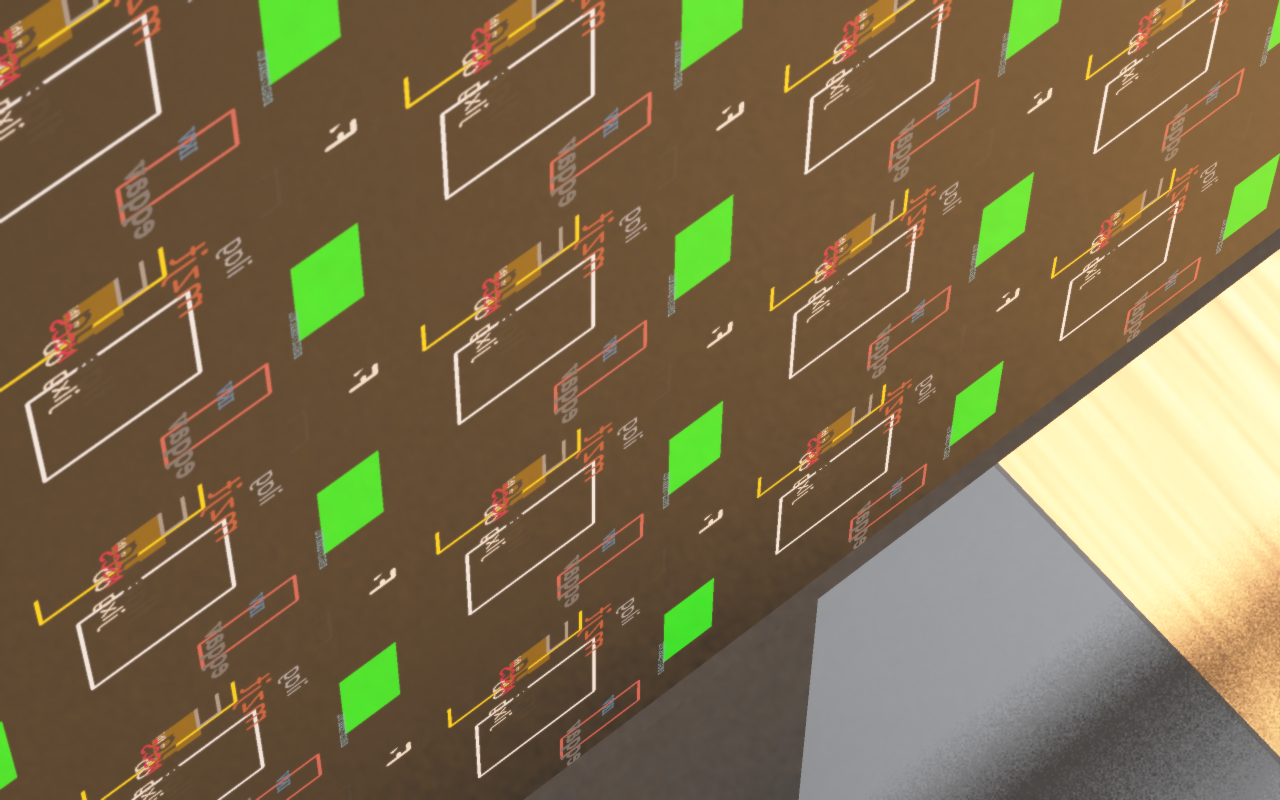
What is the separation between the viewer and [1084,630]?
955mm

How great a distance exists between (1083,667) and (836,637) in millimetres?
49

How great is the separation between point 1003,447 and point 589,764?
0.091 m

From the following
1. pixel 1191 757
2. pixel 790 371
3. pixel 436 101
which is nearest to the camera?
pixel 436 101

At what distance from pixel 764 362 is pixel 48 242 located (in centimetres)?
19.7

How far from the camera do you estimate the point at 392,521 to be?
661mm

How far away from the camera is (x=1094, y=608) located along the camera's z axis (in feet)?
3.141

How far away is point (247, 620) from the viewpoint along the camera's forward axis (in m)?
0.652

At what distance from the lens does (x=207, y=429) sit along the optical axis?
0.599 m

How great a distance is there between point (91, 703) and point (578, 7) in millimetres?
122

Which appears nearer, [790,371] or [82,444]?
[82,444]

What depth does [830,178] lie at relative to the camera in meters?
0.678

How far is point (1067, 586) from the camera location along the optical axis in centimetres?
95.9

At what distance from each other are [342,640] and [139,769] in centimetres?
3.6

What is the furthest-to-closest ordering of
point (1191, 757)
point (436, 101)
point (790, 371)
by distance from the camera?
point (1191, 757)
point (790, 371)
point (436, 101)

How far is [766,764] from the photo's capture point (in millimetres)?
896

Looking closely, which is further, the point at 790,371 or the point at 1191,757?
the point at 1191,757

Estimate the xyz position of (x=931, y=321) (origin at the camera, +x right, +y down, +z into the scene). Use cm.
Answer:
(4.5, -1.2, 74.9)

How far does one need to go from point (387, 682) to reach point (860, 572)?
26.9 centimetres

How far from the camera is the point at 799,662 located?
0.865 metres

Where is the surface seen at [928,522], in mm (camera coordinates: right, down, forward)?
(58, 25, 966)

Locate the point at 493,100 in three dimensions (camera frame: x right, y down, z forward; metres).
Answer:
(-0.018, -0.036, 0.586)
